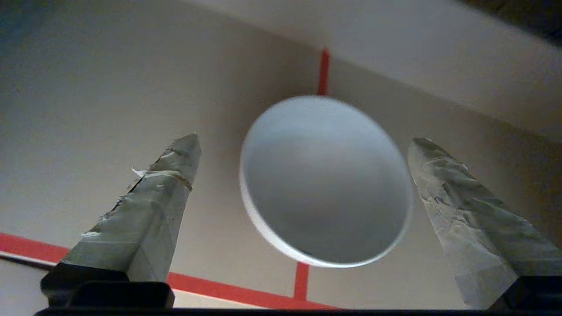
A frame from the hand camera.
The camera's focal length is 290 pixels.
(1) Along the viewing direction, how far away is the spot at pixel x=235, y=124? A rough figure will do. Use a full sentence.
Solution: The estimated depth of the spot at pixel x=235, y=124 from the camera is 9 in.
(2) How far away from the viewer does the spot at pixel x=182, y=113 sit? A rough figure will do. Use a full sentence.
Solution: In camera coordinates, the spot at pixel x=182, y=113 has a depth of 9 in.
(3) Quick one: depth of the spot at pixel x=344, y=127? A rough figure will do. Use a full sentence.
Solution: The camera sees the spot at pixel x=344, y=127 at a depth of 9 in.
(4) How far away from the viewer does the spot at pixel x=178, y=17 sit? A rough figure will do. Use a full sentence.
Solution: The spot at pixel x=178, y=17 lies at roughly 11 in from the camera.
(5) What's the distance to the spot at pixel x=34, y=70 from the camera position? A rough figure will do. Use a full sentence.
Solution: Looking through the camera, the spot at pixel x=34, y=70 is about 8 in away.
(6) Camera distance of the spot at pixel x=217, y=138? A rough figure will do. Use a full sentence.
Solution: The photo places the spot at pixel x=217, y=138 at a depth of 9 in.
